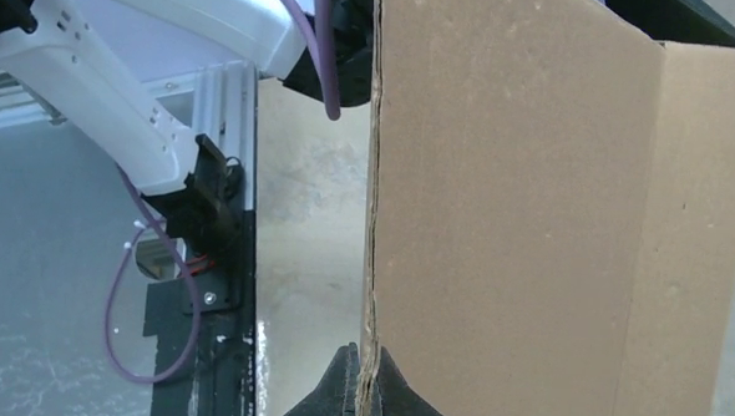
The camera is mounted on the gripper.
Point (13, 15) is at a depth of 35.5 centimetres.
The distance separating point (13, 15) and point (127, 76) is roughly 10.5 centimetres.
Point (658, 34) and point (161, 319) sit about 54.7 centimetres from each other.
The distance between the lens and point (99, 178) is 74.2 centimetres.
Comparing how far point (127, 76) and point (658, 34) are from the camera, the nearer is point (658, 34).
